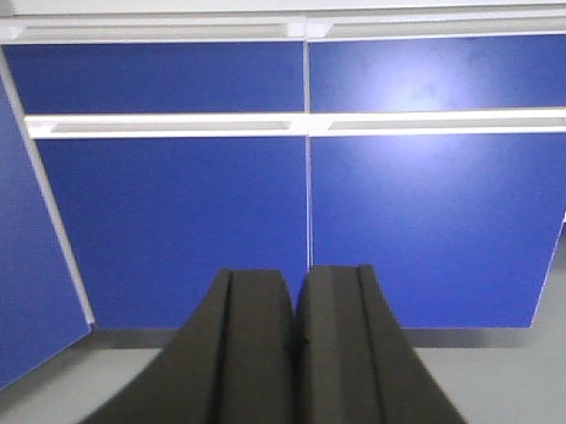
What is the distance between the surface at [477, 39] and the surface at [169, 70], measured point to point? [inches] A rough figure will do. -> I'd say 15 inches.
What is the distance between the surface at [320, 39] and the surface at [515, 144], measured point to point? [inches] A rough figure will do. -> I'd say 12 inches.
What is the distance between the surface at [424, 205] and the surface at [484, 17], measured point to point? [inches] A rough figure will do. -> I'd say 12 inches.
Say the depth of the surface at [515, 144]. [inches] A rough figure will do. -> It's about 33 inches away.
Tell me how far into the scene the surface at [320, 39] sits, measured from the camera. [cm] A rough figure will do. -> 73 centimeters.
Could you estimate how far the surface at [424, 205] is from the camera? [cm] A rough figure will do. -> I'd say 91 centimeters.
